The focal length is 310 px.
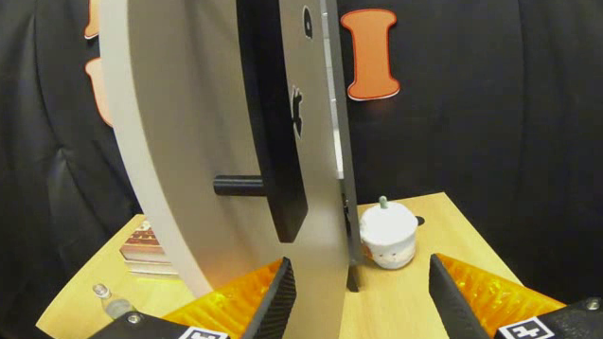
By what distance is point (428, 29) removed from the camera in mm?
280

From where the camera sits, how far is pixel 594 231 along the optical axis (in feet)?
0.68

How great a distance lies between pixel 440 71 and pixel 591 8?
20.0 centimetres

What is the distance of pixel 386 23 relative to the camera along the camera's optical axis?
28.0 cm

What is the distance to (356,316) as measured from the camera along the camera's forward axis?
0.20m

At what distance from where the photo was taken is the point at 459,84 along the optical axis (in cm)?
30.2

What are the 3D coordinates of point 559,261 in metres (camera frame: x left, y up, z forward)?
(-0.309, -0.152, 0.262)

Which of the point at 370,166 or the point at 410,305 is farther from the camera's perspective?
the point at 370,166

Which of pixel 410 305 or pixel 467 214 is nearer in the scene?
pixel 410 305

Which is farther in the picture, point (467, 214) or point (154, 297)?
point (467, 214)

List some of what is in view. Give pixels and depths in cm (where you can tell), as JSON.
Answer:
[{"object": "white lidded jar", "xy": [389, 236], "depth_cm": 21.8}, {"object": "door", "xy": [191, 89]}, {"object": "bottle", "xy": [110, 300]}]

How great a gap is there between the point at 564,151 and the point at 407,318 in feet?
0.87

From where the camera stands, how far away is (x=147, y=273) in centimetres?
24.4

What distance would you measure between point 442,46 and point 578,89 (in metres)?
0.17

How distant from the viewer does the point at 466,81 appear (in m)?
0.30

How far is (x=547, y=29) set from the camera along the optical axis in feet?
0.73

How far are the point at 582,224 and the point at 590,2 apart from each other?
27.9 centimetres

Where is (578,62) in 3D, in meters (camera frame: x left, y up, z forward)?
(-0.285, 0.114, 0.196)
